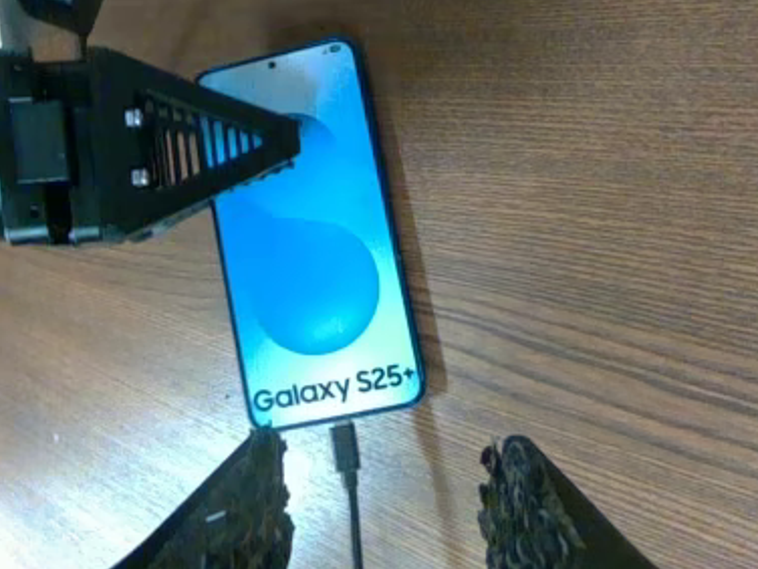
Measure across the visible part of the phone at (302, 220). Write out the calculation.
Real span ≈ 15.9 cm
Opposite edges: (271, 57), (341, 420)
Span in the image = √((341 − 271)² + (420 − 57)²) = 370 px
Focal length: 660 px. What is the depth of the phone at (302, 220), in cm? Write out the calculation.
Distance from the camera = focal length × real span / span in the image = 660 × 15.9 / 370 = 28.4 cm
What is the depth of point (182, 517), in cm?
6.7
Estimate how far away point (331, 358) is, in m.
0.275
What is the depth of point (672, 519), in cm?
21.4
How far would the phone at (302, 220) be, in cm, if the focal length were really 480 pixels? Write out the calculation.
Distance from the camera = focal length × real span / span in the image = 480 × 15.9 / 370 = 20.6 cm
